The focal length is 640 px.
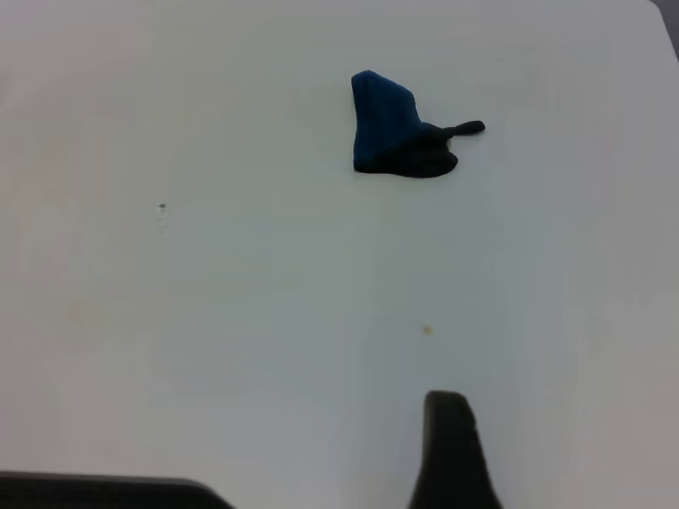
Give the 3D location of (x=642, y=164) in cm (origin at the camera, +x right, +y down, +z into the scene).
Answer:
(28.7, -8.9, 60.6)

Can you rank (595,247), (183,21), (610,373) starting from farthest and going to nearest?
(183,21)
(595,247)
(610,373)

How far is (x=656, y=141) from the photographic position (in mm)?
621

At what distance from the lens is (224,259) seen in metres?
0.56

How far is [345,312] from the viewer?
52.8 cm

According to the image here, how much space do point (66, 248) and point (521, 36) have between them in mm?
515

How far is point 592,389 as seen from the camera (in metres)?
0.49

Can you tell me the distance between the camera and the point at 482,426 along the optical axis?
1.559ft

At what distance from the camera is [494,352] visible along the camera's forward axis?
1.663ft

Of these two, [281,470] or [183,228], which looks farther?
[183,228]

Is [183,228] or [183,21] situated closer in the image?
[183,228]

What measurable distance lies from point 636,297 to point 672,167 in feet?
0.50

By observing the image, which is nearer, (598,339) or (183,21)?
(598,339)

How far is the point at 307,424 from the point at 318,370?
0.143 ft

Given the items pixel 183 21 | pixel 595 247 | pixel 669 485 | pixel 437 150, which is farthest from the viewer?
pixel 183 21

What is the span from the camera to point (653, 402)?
0.48m

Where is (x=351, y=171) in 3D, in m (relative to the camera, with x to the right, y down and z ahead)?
(0.017, -0.084, 0.610)

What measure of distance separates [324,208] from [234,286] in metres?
0.11

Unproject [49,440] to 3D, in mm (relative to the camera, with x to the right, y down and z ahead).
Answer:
(-208, 133, 477)

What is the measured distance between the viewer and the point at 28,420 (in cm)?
48.6

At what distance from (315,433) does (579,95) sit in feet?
1.42

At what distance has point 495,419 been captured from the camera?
478 mm

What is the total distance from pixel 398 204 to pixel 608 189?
191mm
